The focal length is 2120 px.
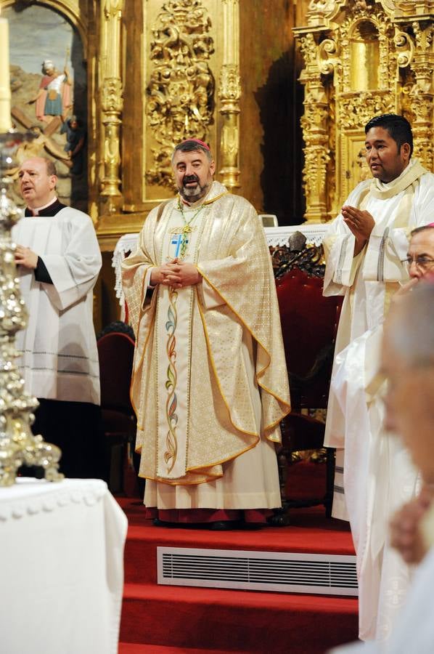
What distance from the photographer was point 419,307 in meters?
3.10

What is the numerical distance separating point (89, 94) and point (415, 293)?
627 inches

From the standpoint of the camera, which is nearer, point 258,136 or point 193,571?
point 193,571

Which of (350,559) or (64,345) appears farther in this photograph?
(64,345)

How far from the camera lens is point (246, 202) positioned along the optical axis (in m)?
11.5

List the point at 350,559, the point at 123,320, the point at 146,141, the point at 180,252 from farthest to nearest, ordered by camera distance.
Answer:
1. the point at 146,141
2. the point at 123,320
3. the point at 180,252
4. the point at 350,559

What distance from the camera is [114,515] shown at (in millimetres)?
6028

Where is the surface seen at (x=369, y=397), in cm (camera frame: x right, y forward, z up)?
(57, 784, -26)

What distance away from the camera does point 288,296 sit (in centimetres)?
1254

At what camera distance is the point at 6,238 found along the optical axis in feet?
20.0

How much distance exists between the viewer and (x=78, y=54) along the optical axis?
63.2 feet

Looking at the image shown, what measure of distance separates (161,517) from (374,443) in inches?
137

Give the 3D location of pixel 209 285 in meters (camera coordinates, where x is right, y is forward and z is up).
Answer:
(-0.04, 10.98, 0.21)

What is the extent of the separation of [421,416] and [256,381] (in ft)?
26.6

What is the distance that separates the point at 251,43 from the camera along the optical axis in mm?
17886

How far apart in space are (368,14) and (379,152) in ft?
19.0

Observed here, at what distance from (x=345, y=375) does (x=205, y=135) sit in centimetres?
997

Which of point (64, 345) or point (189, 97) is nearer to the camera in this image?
point (64, 345)

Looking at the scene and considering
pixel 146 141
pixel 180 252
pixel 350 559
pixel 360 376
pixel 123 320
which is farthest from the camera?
pixel 146 141

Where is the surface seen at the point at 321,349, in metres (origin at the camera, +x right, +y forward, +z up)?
(0.60, 12.24, -0.13)

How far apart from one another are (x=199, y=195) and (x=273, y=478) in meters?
1.62

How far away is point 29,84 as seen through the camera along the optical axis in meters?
19.2

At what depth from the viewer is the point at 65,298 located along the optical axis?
1171 centimetres
